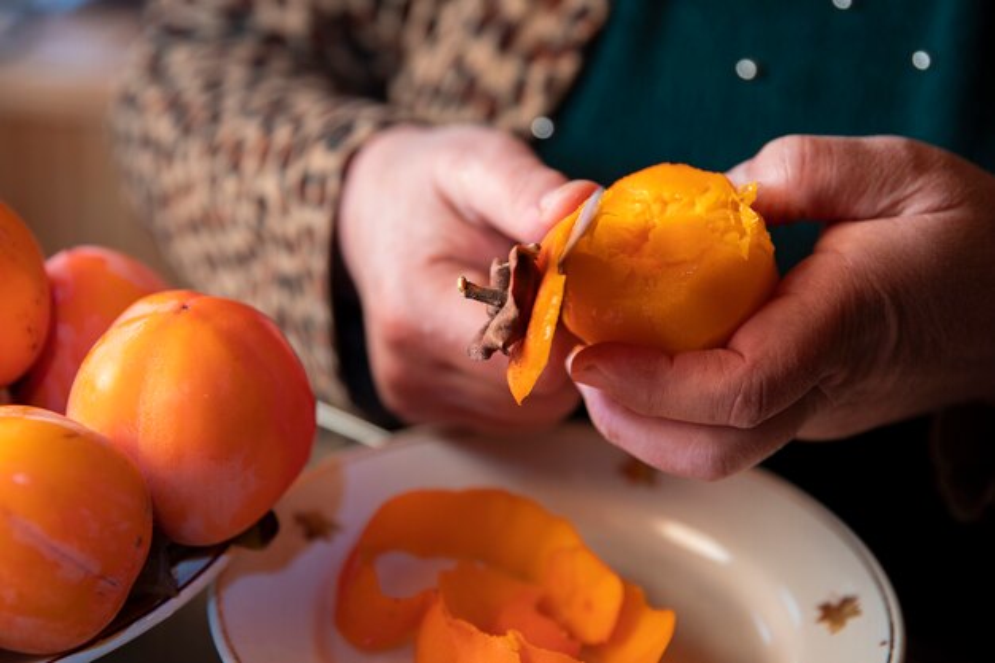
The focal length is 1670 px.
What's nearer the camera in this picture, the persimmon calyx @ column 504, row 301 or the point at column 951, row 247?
The persimmon calyx @ column 504, row 301.
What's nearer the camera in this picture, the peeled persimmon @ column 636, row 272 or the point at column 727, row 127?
The peeled persimmon @ column 636, row 272.
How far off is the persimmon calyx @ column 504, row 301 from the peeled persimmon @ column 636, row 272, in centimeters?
3.9 cm.
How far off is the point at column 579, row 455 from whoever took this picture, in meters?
0.610 m.
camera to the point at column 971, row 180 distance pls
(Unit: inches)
20.5 in.
